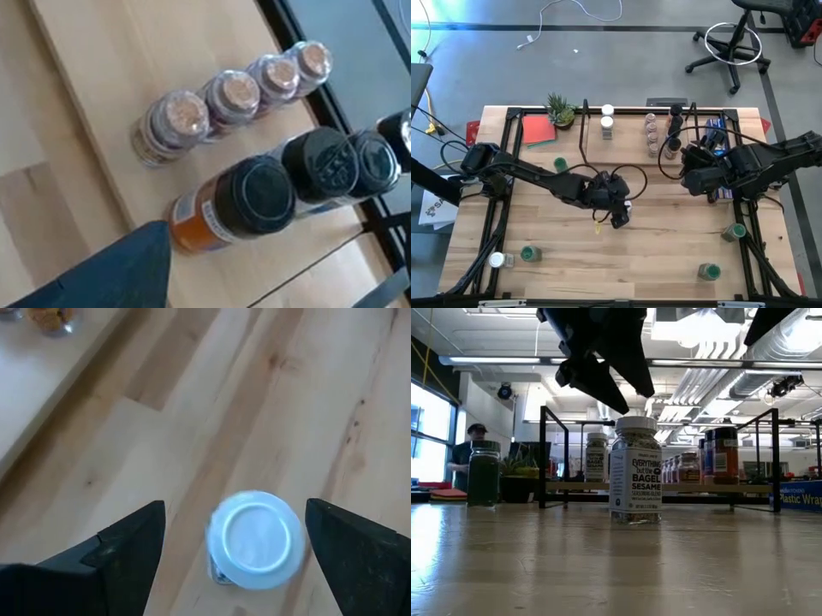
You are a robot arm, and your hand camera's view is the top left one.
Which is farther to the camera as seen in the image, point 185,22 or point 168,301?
point 185,22

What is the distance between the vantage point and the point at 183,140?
0.304 m

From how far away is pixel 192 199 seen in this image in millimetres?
294

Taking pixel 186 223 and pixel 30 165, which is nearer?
pixel 186 223

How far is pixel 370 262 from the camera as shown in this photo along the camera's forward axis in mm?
465

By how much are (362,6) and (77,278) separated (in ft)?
6.762

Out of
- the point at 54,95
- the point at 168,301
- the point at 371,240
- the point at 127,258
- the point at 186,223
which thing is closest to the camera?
the point at 127,258

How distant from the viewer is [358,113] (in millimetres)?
1695

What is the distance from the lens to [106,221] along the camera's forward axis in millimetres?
365

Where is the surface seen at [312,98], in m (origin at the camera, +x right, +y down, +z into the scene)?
(0.115, -0.059, 0.490)

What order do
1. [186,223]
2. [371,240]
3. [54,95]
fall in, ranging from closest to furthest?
[186,223] < [54,95] < [371,240]

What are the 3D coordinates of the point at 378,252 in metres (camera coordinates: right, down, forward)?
(0.182, 0.104, 0.474)

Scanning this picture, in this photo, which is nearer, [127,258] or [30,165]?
[127,258]

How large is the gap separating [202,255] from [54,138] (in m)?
0.144

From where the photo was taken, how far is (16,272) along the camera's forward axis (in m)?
0.327

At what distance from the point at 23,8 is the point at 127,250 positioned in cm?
35.4

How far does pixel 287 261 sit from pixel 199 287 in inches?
3.20

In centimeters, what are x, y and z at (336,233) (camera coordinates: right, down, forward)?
(11.7, 7.1, 40.6)

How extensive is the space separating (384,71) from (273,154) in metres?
1.729

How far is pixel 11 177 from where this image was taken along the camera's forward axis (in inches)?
13.59

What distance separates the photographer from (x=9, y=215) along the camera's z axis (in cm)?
33.7

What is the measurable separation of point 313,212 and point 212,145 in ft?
0.314

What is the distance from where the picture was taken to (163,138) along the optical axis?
309 mm
